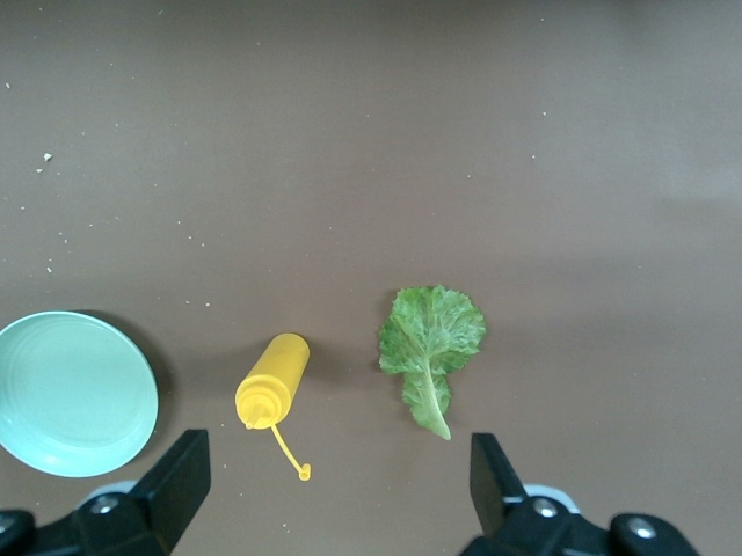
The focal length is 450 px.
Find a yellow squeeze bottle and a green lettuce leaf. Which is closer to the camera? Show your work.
Yellow squeeze bottle: pixel (263, 396), depth ≈ 36.7 cm
Green lettuce leaf: pixel (434, 329), depth ≈ 49.8 cm
Comparison: 36.7 < 49.8
Closer to the camera: yellow squeeze bottle
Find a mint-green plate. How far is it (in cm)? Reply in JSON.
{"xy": [78, 388], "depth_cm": 51.9}
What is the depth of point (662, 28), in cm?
46.2
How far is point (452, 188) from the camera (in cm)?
48.8
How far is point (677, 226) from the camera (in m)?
0.498
